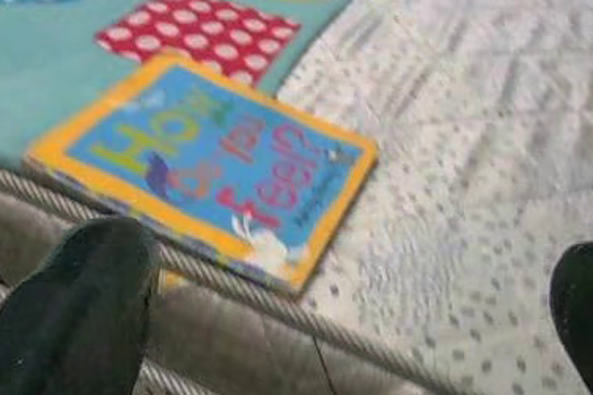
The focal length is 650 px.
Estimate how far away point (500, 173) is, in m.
0.495
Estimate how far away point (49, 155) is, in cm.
39.5
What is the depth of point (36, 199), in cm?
38.4
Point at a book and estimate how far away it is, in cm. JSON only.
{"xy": [238, 175], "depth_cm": 42.6}
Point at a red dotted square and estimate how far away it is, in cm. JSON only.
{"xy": [235, 38], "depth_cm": 56.0}
